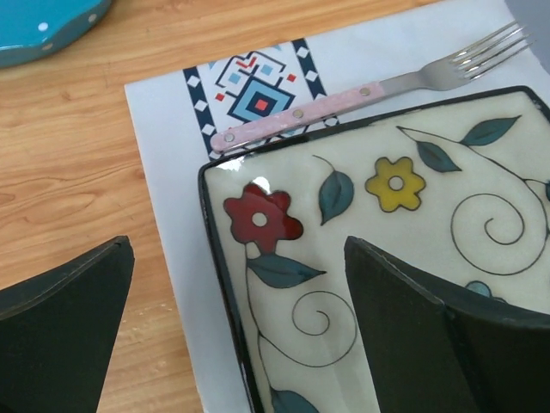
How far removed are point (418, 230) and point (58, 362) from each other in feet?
0.600

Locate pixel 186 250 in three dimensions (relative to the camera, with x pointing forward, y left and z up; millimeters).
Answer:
(208, 51, -25)

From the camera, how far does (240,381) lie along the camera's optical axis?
0.606 ft

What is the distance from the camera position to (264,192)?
0.207 metres

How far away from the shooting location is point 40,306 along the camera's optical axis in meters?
0.078

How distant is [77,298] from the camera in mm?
95

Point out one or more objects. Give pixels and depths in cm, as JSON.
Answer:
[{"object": "placemat", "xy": [163, 111], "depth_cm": 23.7}, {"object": "flowery plate", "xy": [429, 224], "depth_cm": 21.2}, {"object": "flowered plate", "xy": [429, 198], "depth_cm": 21.7}]

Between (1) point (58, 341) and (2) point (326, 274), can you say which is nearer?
(1) point (58, 341)

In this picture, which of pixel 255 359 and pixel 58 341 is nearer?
pixel 58 341

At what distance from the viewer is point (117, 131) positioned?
0.234 metres

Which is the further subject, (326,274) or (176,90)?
(176,90)

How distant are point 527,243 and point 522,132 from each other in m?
0.067

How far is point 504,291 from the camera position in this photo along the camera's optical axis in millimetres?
202

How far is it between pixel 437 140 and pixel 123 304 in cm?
19.3

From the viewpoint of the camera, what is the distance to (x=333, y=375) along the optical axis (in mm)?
180

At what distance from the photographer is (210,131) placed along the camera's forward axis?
235 millimetres

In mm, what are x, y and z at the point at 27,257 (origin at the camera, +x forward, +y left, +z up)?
(202, 145, -30)

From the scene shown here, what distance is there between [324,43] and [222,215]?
14.8 centimetres
